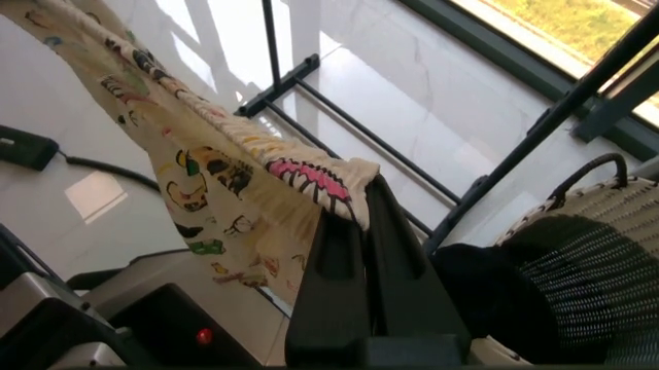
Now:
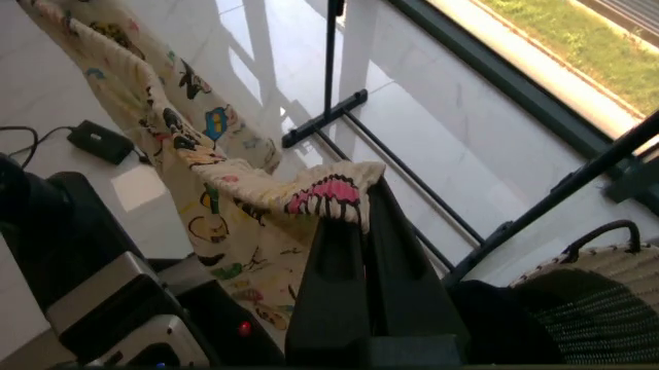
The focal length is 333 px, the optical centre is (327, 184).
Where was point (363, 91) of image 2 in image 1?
[315, 56]
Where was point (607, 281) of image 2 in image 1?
[591, 222]
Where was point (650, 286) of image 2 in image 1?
[636, 222]
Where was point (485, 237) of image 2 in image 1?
[461, 196]
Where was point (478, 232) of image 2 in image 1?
[453, 192]
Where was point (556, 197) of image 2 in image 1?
[532, 141]
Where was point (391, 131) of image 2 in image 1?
[349, 95]
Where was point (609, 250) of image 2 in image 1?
[595, 189]
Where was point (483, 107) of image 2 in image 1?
[442, 59]
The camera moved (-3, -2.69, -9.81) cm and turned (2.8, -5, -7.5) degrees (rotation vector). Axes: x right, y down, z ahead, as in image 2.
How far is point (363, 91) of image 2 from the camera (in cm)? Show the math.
Match in image 1: (315, 56)
Lens distortion: small
Without the rotation = (315, 56) rotated by (-2.8, 5, 7.5) degrees = (359, 75)
Shift in y = 75 - 91 = -16 px
Pixels from centre = 75 - 184 = -109 px
Depth = (focal length · move down - pixels from centre · move ahead) / shift = (333 · (-2.69) - (-109) · (-9.81)) / (-16) = (-895.77 - 1069.29) / (-16) = -1965.06 / (-16) = 122.8 cm
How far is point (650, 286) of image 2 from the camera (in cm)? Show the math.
Match in image 1: (636, 222)
Lens distortion: too large to triangulate
Depth ≈ 67.8 cm
